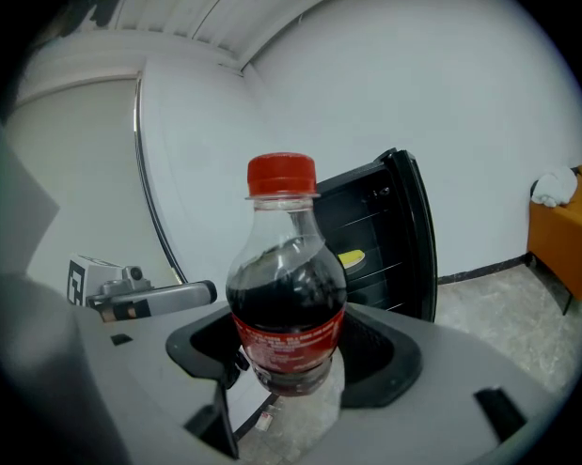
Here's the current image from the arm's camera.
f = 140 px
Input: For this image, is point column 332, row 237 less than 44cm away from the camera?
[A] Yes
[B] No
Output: [B]
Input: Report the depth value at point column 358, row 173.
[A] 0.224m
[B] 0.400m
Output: [B]
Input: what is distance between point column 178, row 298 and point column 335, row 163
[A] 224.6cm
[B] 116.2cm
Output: [B]
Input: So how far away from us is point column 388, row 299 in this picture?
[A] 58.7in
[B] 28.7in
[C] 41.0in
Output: [B]
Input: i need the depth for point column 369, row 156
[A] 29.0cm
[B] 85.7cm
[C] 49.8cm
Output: [B]
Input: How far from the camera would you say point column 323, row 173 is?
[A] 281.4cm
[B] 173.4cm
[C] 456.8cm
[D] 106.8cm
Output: [D]
